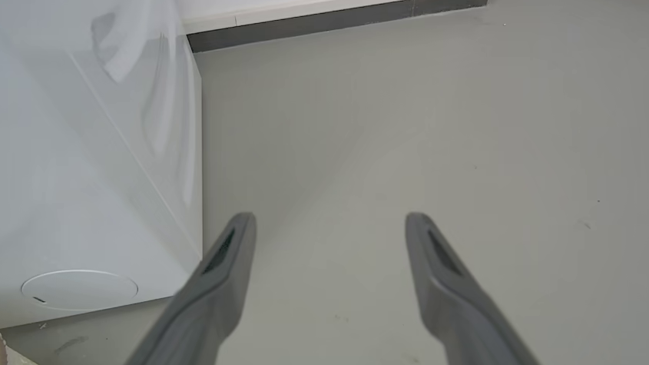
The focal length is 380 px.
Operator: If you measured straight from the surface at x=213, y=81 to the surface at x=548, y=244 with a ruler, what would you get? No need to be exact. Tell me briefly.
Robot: 682 millimetres
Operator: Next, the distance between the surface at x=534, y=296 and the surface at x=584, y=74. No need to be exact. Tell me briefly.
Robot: 507 millimetres
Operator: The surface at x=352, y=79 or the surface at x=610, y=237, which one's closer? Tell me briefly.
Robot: The nearer one is the surface at x=610, y=237.
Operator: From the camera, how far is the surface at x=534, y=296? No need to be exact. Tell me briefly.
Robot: Roughly 476 millimetres.
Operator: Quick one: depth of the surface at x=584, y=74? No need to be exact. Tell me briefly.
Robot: Depth: 745 millimetres.
